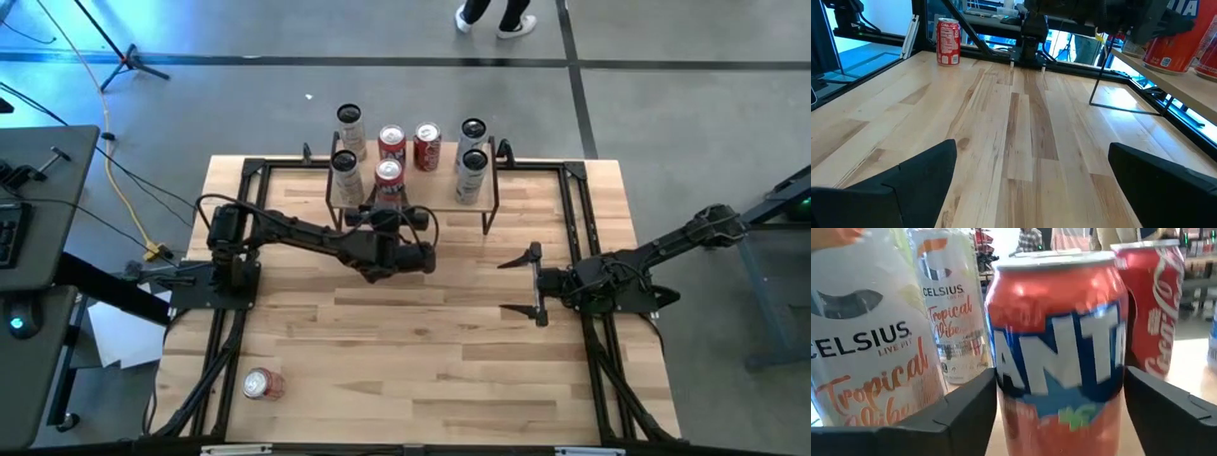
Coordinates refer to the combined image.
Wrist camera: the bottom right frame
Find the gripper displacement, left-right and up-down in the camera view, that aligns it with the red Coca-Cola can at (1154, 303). 8.2 cm to the right, 2.0 cm up
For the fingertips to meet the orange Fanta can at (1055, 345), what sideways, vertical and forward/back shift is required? 0.4 cm to the left, 2.5 cm up, 1.8 cm back
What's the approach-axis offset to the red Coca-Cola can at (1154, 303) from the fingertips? 8.5 cm
